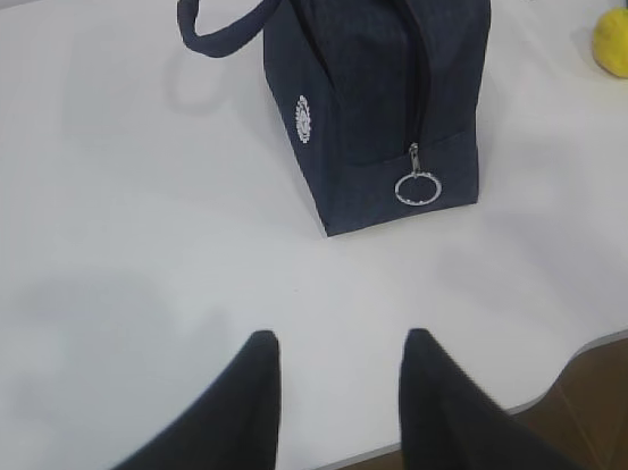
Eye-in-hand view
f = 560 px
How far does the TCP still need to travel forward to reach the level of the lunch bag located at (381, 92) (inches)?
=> Estimated 8.9 in.
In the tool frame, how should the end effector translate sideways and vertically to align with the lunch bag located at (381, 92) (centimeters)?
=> Go 2.6 cm right and 3.1 cm up.
